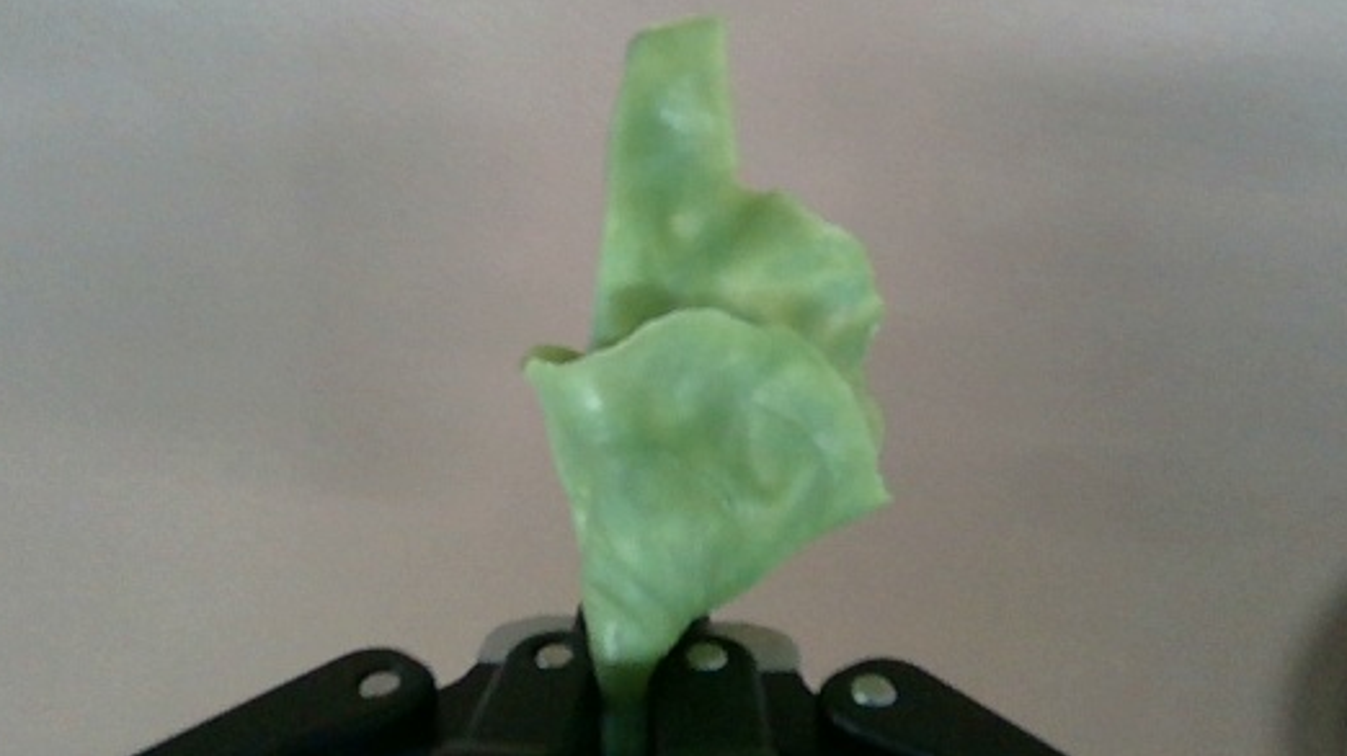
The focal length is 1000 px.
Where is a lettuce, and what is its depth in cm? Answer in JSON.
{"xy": [713, 421], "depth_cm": 10.8}
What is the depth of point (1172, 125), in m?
0.312
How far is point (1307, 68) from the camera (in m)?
0.306
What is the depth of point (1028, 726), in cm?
37.0
